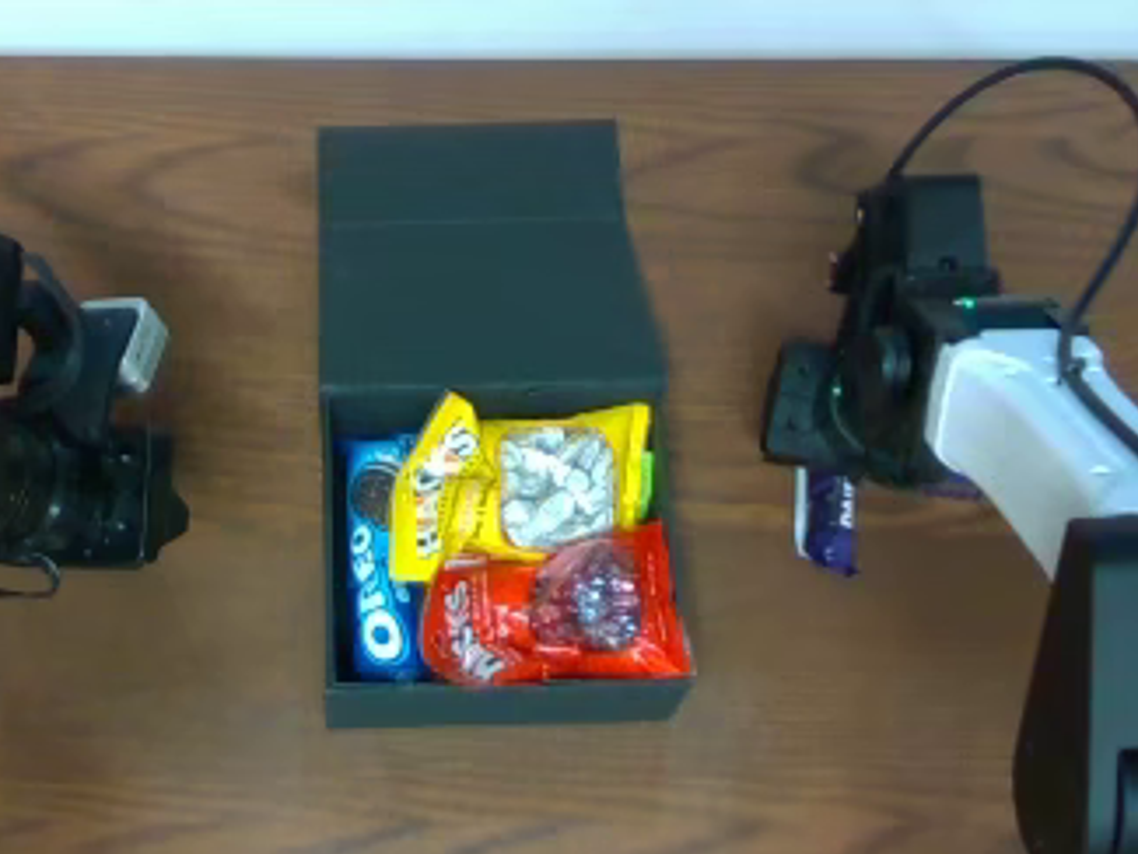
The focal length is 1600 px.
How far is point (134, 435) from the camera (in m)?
0.741
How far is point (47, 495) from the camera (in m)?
0.710
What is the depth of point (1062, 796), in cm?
54.4
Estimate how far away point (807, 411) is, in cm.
88.7
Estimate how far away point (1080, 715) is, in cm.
52.9
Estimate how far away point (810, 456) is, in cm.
88.7
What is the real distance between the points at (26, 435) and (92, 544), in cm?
6.6
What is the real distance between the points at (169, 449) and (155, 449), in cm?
1.8
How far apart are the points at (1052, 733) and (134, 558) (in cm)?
39.8
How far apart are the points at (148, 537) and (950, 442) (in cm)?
35.9
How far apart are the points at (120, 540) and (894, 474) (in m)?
0.434
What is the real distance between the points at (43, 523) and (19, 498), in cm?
2.5
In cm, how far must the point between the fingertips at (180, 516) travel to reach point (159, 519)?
1.6
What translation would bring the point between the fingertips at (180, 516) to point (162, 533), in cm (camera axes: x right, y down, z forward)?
-0.5, 1.1, -2.8
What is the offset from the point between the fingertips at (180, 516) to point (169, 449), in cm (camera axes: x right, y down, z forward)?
0.7, -2.5, -9.0
